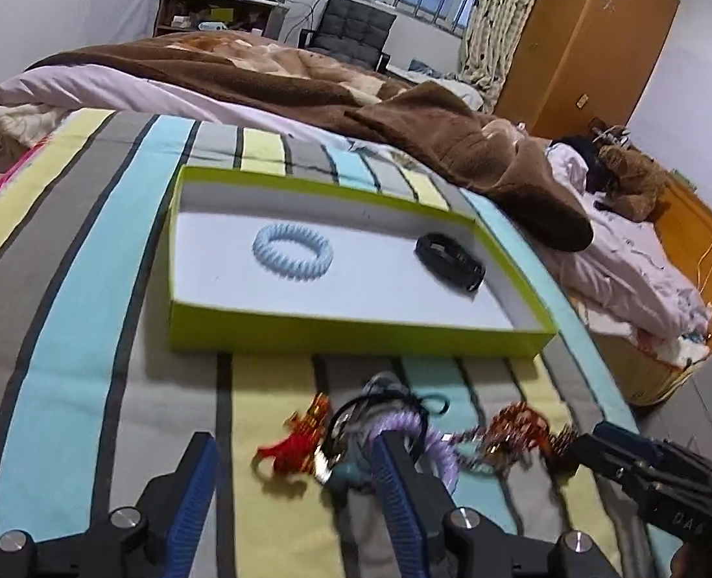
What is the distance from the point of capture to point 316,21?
2245 mm

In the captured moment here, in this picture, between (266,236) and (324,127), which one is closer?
(266,236)

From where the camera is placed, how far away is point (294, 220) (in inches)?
12.32

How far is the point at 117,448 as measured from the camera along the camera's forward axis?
0.441 ft

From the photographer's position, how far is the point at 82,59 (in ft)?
1.68

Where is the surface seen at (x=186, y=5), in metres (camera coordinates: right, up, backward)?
(-0.968, 1.879, -1.921)

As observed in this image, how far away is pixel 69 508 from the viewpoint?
0.10 meters

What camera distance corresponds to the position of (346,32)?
2.20 metres

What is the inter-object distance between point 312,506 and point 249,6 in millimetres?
2712

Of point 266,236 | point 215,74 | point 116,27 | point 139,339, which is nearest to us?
point 139,339

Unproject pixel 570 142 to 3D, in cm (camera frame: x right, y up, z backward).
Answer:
(101.3, 69.8, -157.6)

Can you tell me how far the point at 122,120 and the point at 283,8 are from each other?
2.34 m

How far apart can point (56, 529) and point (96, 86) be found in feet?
2.16

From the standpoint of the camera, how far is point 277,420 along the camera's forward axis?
7.03 inches

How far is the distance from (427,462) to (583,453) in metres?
0.11

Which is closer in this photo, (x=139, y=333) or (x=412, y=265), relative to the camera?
(x=139, y=333)

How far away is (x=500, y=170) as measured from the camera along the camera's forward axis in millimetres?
715

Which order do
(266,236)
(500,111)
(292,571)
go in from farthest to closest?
(500,111) → (266,236) → (292,571)

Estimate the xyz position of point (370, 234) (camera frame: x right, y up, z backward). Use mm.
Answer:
(13, 47, -344)

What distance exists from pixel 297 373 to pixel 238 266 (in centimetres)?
8.6

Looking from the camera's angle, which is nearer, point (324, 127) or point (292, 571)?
point (292, 571)

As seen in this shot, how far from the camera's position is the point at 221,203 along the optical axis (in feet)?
0.95

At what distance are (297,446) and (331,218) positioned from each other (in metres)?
0.22
